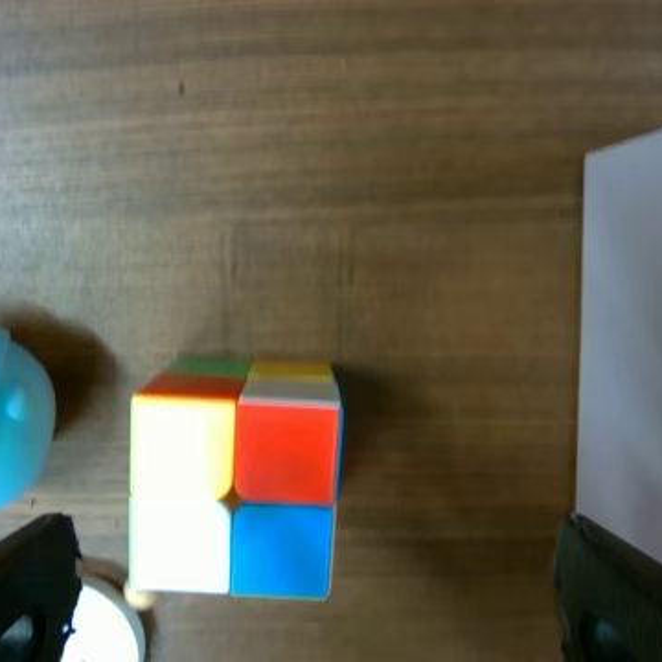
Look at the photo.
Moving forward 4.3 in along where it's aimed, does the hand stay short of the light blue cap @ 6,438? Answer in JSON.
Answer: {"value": false}
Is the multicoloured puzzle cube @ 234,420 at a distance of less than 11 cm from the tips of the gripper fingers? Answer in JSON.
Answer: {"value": true}
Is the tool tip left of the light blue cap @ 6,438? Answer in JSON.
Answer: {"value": false}
